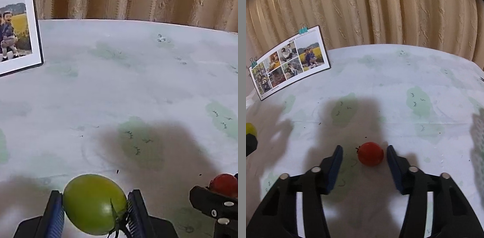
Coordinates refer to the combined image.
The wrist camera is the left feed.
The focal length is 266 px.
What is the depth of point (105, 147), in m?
0.253
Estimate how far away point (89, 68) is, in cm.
35.4
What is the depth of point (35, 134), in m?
0.257
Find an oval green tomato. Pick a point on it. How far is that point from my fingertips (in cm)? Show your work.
Where the fingertips would meet: at (94, 199), depth ≈ 13.1 cm
Oval green tomato: at (95, 209), depth ≈ 10.7 cm
Forward = object depth − fingertip depth = 10.7 − 13.1 = -2.4 cm
Right of the fingertips ≈ 0.1 cm
Down from the fingertips ≈ -0.2 cm
Straight-line distance = √(forward² + right² + down²) = √((-2.4)² + 0.1² + (-0.2)²) = 2.4 cm
